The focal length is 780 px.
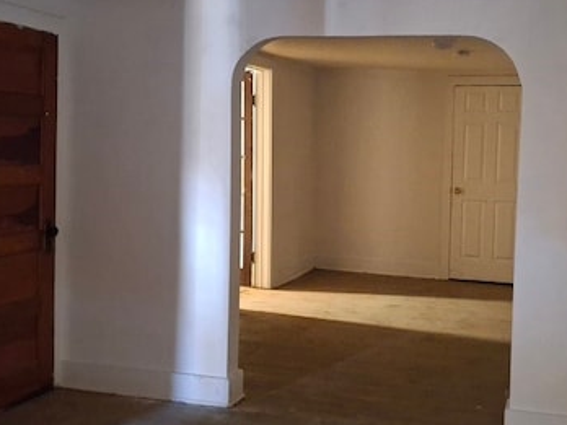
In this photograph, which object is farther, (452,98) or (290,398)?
(452,98)

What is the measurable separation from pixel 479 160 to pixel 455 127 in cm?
41

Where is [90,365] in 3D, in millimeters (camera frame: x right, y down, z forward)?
(-1057, 843, 4446)

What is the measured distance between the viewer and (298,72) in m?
7.63

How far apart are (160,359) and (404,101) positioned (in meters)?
4.40

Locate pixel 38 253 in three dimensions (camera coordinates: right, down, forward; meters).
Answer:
(-1.29, 0.21, 4.28)

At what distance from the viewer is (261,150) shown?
7.16 metres

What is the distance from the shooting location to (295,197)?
7.74 metres

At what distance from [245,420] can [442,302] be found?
3147mm

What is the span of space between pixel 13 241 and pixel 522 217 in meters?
2.54

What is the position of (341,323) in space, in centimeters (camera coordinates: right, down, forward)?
(44, 84, 594)

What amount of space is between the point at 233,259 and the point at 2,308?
1171 millimetres

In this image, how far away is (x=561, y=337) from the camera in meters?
3.58

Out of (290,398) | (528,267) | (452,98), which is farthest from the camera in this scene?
(452,98)

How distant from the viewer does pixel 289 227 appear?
7621 millimetres

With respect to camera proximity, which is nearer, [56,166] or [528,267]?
[528,267]

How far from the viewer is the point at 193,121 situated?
4.12 meters

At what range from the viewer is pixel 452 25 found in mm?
3622

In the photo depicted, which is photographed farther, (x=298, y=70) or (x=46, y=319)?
(x=298, y=70)

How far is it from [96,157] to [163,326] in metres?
0.99

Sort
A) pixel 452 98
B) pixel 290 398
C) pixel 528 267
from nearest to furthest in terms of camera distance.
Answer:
pixel 528 267 < pixel 290 398 < pixel 452 98

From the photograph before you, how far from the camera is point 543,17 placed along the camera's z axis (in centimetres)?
347

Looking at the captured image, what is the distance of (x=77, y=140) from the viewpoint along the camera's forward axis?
14.3ft
